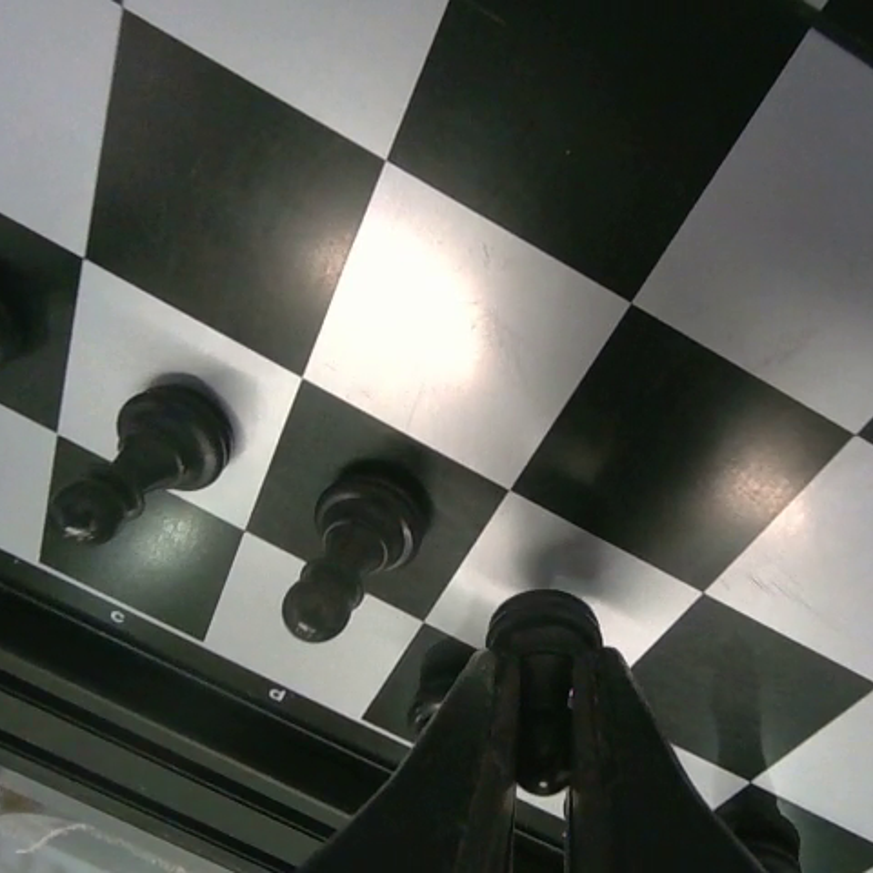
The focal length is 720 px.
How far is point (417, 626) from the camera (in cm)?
11.5
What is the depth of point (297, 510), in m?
0.11
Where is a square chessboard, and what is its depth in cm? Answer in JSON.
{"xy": [721, 304], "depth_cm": 8.0}
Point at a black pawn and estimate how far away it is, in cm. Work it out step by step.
Location: (171, 428)
Edge pixels: (49, 507), (223, 412)
Apparent size = √((223 − 49)² + (507 − 412)²) = 198 px
True size ≈ 2.4 cm
Depth = focal length × true size / apparent size = 720 × 2.4 / 198 = 8.7 cm
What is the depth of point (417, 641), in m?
0.12
